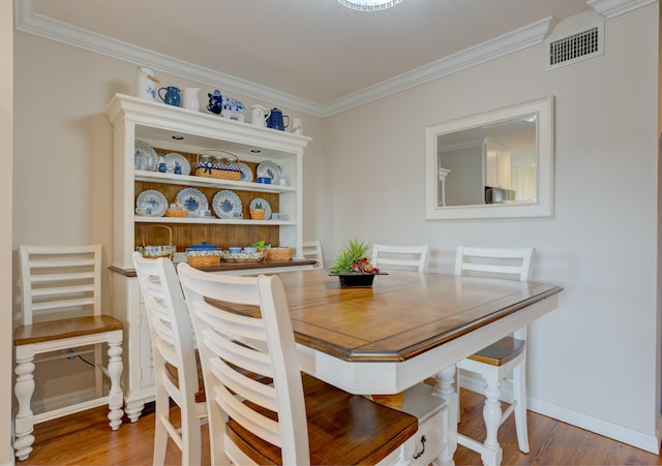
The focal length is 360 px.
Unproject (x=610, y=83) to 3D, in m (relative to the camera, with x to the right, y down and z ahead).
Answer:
(1.58, -0.85, 2.04)

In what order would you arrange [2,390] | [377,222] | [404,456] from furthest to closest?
[377,222]
[2,390]
[404,456]

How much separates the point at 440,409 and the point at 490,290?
1.79ft

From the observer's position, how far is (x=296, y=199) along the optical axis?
3.18m

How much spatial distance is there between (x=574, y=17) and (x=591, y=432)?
2.44m

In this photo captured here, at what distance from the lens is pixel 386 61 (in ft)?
9.06

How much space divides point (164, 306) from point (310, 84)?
2.47m

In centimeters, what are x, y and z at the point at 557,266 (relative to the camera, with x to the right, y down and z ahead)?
(141, 21, 224)

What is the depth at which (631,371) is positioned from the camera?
1.96 metres

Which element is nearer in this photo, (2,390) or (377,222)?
(2,390)

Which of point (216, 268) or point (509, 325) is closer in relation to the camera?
point (509, 325)

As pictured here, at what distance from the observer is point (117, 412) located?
6.69ft

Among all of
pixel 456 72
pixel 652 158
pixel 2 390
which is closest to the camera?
pixel 2 390

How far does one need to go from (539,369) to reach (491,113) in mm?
1750

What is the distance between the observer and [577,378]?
7.06ft

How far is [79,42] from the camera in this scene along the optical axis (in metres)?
2.35

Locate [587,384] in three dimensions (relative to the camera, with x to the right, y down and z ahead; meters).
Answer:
(1.50, 0.89, 2.12)

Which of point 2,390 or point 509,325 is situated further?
point 2,390

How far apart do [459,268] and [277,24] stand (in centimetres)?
190

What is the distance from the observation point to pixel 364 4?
1706 millimetres

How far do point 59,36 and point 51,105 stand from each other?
44 centimetres

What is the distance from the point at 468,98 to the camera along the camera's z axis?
2678 mm

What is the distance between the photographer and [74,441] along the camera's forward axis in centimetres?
193
